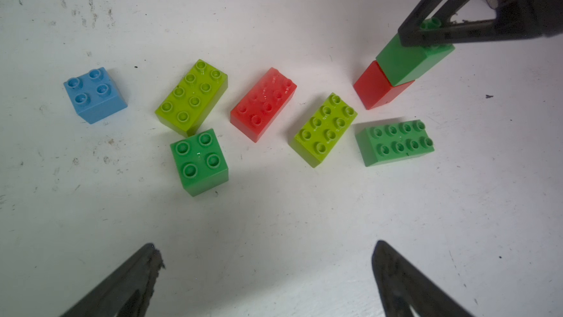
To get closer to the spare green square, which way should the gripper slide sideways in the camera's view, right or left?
Left
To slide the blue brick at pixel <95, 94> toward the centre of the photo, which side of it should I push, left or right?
Left
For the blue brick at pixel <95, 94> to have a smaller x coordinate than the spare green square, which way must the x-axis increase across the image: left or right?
Right
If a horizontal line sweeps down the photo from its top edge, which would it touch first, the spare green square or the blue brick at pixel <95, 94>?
The blue brick
